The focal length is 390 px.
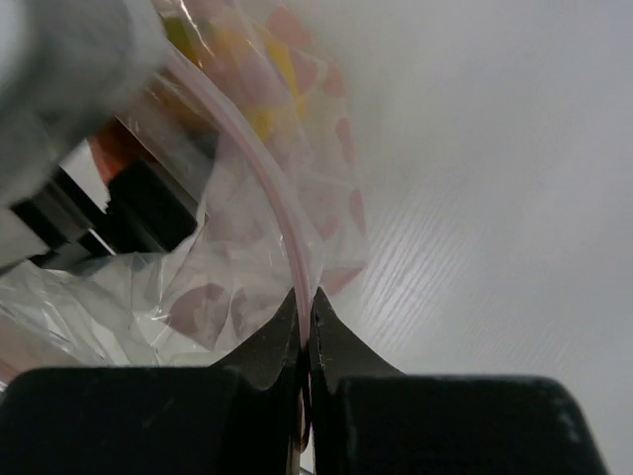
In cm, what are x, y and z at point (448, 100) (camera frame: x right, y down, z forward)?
(8.9, -9.5, 26.0)

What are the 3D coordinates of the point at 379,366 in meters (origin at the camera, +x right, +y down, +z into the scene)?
(0.013, 0.026, 0.078)

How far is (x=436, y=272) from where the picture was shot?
0.917 feet

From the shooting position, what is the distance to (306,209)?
0.28 meters

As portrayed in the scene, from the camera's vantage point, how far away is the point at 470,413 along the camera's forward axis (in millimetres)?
32

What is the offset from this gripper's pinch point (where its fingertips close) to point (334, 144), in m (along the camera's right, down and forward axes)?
(0.016, -0.086, 0.119)

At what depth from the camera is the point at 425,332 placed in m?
0.29

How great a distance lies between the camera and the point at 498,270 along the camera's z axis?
0.28 metres

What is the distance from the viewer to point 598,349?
0.28m

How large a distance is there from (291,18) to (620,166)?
0.24m

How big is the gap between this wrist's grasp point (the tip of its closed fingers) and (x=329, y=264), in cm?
13.6

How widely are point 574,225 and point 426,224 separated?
0.10 m

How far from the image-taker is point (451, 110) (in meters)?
0.26

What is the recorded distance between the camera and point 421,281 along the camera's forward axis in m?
0.28

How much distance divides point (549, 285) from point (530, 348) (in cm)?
4.9

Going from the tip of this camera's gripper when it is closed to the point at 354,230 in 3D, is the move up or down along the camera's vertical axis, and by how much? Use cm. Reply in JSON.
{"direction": "up", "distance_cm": 2.8}

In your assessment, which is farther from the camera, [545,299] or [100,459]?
[545,299]

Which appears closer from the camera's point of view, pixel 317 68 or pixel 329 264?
pixel 317 68

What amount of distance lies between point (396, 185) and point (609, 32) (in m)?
0.17

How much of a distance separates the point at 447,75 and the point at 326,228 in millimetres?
131

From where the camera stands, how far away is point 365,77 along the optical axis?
26.0 cm

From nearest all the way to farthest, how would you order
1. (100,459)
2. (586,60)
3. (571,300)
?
(100,459) < (586,60) < (571,300)

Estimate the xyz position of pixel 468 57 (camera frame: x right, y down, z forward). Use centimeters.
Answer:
(10.1, -12.1, 25.5)

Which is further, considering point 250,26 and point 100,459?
point 250,26

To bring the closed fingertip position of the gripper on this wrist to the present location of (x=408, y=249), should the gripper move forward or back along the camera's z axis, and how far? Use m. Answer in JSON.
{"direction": "forward", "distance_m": 0.129}

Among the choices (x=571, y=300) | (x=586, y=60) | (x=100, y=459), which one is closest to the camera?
(x=100, y=459)

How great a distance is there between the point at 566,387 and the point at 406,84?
252mm
